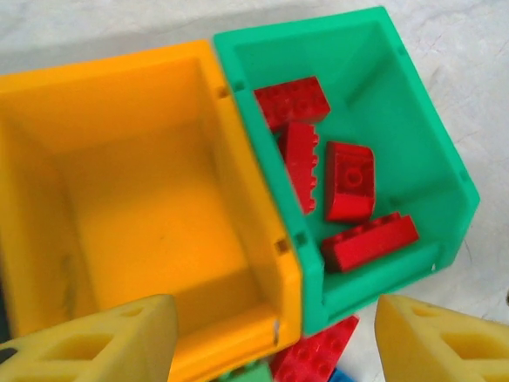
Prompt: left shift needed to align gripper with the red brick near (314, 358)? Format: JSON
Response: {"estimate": false}

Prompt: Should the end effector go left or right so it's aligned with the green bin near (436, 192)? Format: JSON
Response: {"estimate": "right"}

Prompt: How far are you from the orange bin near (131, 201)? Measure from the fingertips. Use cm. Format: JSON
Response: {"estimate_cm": 17.2}

